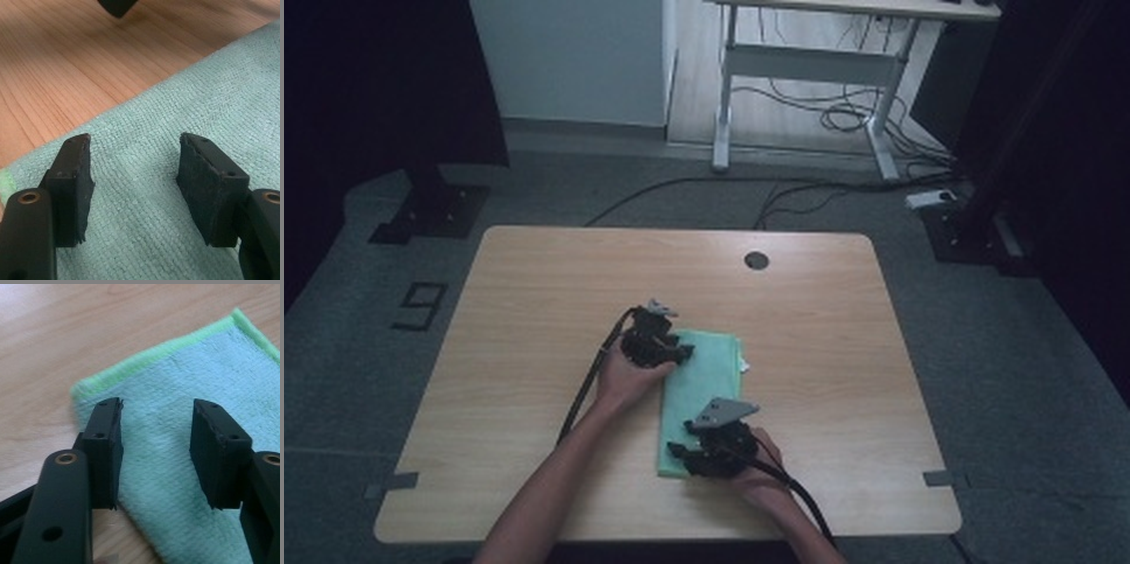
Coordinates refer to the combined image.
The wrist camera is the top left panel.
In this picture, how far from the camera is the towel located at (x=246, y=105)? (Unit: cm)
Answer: Around 12.4 cm.
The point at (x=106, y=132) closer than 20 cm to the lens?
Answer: yes
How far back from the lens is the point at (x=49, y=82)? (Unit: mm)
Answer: Maybe 145 mm.
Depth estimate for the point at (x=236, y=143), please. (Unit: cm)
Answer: 10.7 cm from the camera.
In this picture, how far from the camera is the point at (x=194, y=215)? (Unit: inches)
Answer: 3.4 in from the camera.
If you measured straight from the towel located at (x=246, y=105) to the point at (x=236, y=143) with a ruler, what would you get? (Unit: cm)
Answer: Close to 2.7 cm.
